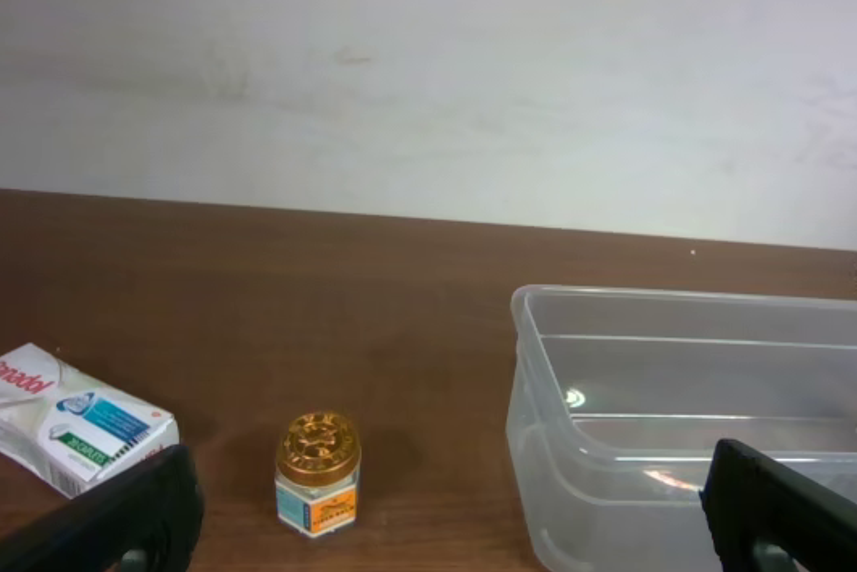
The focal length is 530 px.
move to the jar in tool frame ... left: 64 millimetres, then down: 110 millimetres, then forward: 105 millimetres
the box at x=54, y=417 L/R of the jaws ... left
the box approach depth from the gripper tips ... 135 millimetres
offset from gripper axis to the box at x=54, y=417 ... left: 205 millimetres, then down: 103 millimetres
